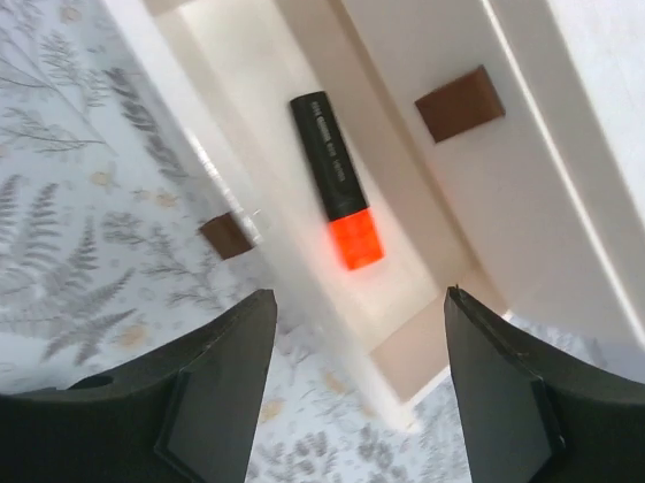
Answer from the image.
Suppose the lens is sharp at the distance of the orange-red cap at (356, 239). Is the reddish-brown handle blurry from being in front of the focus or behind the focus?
in front of the focus

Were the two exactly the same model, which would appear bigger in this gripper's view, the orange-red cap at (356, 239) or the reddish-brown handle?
the reddish-brown handle

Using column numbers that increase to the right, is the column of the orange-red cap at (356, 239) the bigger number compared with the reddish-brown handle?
no

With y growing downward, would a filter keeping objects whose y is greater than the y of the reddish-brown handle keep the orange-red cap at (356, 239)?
yes

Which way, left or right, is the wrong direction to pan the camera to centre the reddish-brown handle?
left

